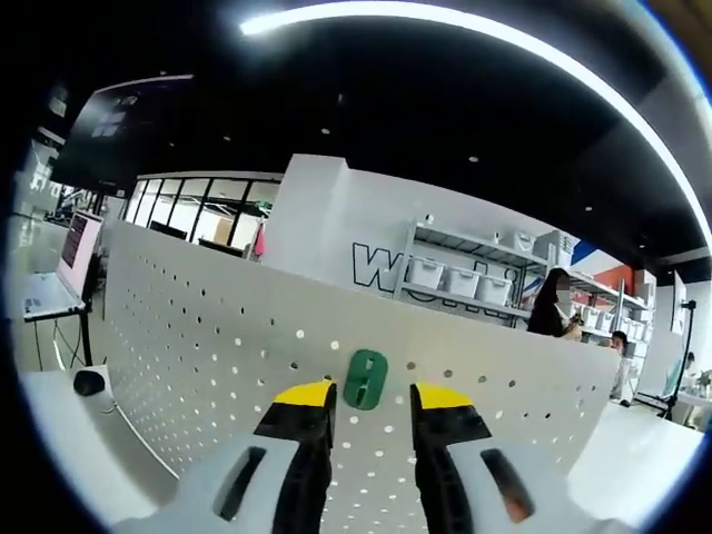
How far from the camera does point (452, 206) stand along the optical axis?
2651 mm

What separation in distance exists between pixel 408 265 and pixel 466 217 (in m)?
1.17

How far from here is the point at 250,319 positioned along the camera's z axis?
15.9 cm

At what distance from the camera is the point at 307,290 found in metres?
0.15

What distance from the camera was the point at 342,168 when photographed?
2676 mm

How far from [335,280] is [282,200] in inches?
46.47

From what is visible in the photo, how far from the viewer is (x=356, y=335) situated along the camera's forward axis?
0.486 ft

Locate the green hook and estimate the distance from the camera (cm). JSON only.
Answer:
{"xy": [365, 378], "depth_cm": 14.3}

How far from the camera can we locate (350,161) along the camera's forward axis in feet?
9.22

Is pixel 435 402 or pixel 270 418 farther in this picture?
pixel 435 402

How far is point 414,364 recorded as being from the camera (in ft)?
0.47

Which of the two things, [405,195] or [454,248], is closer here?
[454,248]

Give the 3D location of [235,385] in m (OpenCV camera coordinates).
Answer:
(-0.111, 0.093, 0.156)

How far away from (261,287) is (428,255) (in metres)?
2.59

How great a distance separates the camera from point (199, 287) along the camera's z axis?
0.553 ft

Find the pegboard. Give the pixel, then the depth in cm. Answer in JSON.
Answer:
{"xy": [200, 345], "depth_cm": 16.4}

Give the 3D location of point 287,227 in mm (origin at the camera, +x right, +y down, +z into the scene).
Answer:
(-940, -524, 2579)

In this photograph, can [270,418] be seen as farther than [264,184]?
No

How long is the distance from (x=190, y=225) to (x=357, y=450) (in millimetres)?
4938
